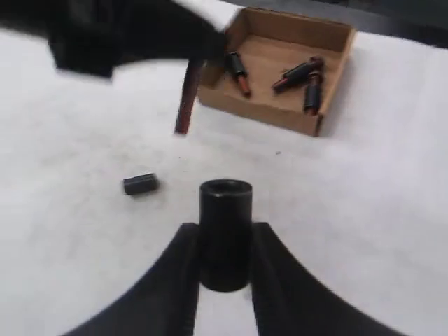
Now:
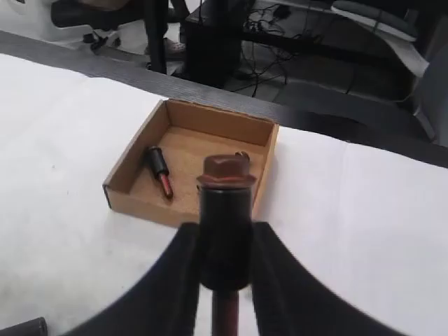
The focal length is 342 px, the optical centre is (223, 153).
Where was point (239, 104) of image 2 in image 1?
[319, 11]
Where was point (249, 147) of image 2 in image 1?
[325, 53]
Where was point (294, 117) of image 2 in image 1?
[376, 23]
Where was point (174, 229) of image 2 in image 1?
[250, 121]
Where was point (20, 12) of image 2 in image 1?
out of view
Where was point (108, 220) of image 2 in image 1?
[196, 111]
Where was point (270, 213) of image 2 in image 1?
[341, 113]
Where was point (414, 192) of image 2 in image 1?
out of view
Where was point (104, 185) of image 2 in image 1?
hidden
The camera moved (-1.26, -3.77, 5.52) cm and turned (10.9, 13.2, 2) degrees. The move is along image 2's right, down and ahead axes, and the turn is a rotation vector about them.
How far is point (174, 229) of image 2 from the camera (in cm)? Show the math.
Same point in image 1: (250, 121)
Lens distortion: small
Without the rotation = (250, 121) rotated by (-10.9, -13.2, -2) degrees = (171, 187)
Shift in y = 187 - 229 = -42 px
Pixels from centre = 187 - 153 = 34 px
Depth = (focal length * move down - pixels from centre * move ahead) / shift = (342 * (-3.77) - 34 * 5.52) / (-42) = (-1289.34 - 187.68) / (-42) = -1477.02 / (-42) = 35.2 cm
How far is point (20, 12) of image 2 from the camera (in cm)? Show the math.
Same point in image 1: out of view, so can't triangulate
Depth by eye ~ 141.3 cm
